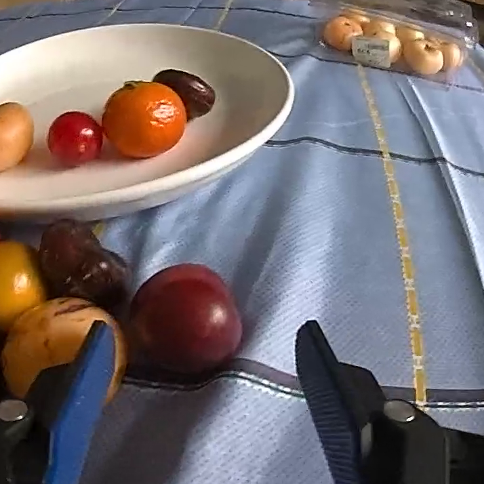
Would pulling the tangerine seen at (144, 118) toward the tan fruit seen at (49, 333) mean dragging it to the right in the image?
no
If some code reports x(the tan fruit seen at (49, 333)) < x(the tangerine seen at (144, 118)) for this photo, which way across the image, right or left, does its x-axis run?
right
